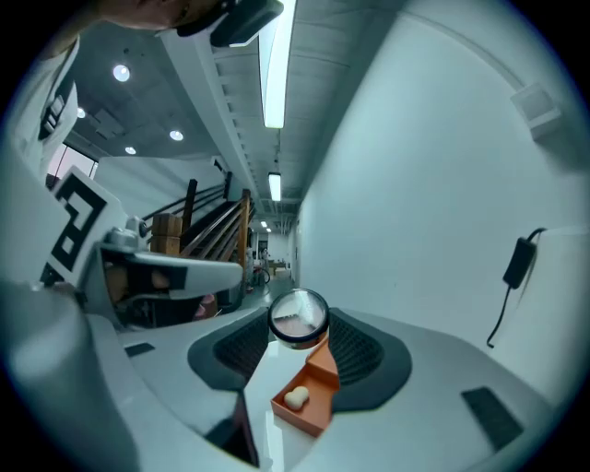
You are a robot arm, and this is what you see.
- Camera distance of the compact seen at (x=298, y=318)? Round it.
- The camera is 10 cm from the compact seen at (x=298, y=318).
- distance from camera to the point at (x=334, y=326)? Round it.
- Roughly 10 cm from the viewpoint.
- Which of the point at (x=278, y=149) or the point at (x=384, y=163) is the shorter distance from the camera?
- Should be the point at (x=384, y=163).
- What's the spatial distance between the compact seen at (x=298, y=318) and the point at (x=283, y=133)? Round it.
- roughly 204 cm
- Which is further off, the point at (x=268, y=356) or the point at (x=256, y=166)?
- The point at (x=256, y=166) is the farther one.
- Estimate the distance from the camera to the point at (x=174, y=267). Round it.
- That's 8 cm.
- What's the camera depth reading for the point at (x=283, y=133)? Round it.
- The point at (x=283, y=133) sits about 154 cm away.
